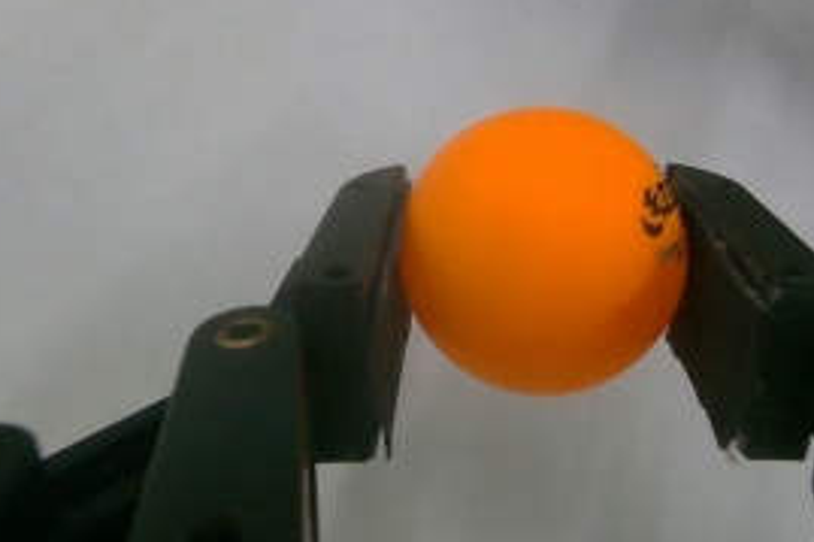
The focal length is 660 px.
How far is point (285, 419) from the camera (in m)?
0.057
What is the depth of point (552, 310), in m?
0.069
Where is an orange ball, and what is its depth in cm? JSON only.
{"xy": [546, 231], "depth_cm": 6.9}
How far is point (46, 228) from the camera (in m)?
0.146
